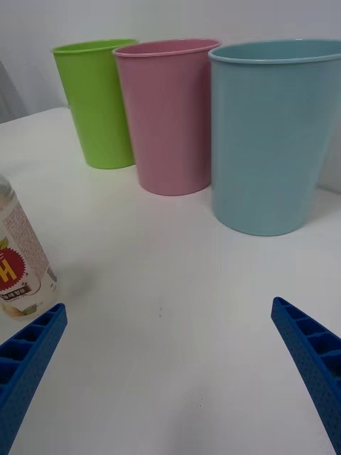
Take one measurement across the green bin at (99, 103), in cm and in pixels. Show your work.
True span: about 25.8 cm
Edges: (94, 40), (94, 167)
Span in the image = 167 - 40 = 127 px
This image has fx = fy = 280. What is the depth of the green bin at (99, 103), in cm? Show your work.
Distance = focal length * true span / span in the image = 280 * 25.8 / 127 = 56.9 cm
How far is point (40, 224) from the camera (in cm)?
46.3
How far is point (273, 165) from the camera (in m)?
0.32
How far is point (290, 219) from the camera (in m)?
0.38
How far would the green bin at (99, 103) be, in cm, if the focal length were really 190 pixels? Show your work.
Distance = focal length * true span / span in the image = 190 * 25.8 / 127 = 38.6 cm
